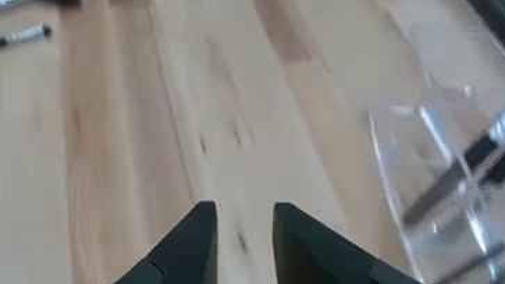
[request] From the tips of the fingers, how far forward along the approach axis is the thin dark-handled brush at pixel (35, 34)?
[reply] 27.5 cm in the pointing direction.
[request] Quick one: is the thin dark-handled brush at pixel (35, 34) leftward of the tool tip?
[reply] Yes.
